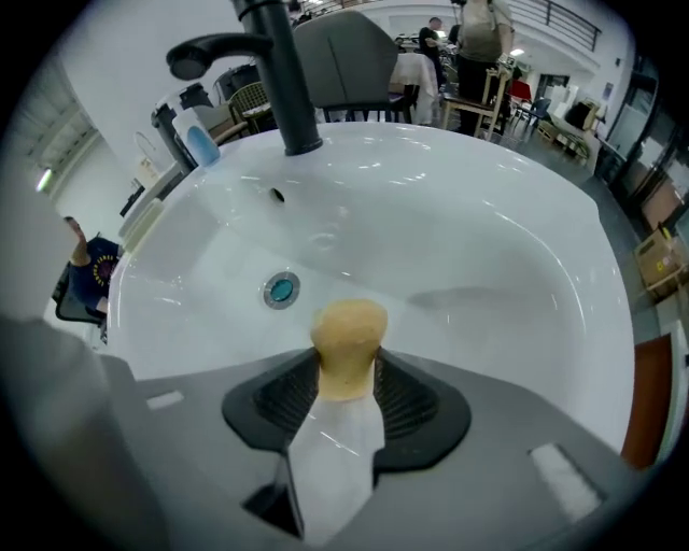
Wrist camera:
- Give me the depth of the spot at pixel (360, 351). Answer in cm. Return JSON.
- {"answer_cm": 9.5}
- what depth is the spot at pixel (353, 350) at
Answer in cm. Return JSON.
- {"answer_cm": 9.5}
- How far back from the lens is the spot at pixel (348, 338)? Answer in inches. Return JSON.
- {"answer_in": 3.7}
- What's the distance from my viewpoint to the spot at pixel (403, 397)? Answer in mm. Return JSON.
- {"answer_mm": 68}
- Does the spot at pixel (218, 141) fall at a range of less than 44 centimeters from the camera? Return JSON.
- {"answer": false}
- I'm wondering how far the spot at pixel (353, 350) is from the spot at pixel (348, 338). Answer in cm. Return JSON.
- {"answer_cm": 0.9}
